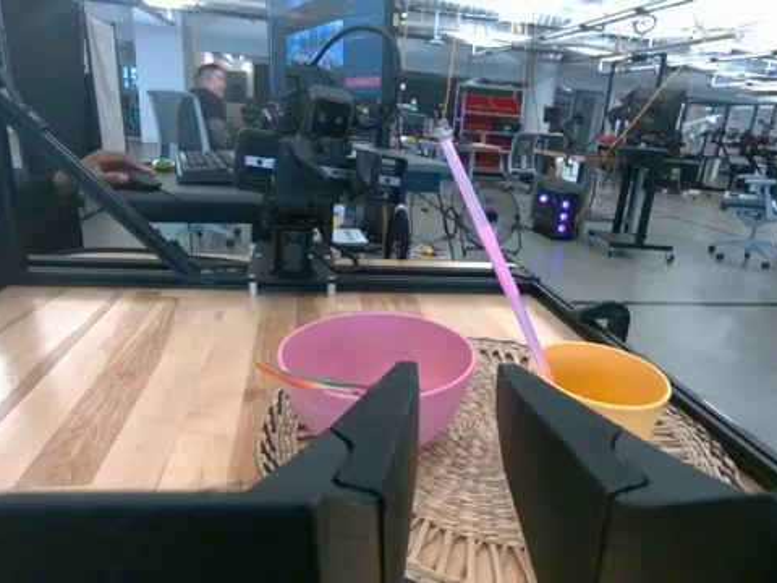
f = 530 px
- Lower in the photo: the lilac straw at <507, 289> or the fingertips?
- the fingertips
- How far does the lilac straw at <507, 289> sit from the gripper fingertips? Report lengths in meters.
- approximately 0.19 m
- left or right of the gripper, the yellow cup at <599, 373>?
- right
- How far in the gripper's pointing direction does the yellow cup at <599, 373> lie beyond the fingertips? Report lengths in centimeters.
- approximately 21 cm
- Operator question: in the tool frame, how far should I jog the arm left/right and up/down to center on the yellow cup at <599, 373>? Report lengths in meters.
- right: 0.12 m, then down: 0.12 m
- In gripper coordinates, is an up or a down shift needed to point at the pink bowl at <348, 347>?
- down
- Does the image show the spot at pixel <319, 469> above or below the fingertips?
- below
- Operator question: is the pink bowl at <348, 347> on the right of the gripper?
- no
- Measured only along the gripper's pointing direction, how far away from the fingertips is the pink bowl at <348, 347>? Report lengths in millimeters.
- approximately 320 mm
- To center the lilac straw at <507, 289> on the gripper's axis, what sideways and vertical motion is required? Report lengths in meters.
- right: 0.04 m, then down: 0.04 m
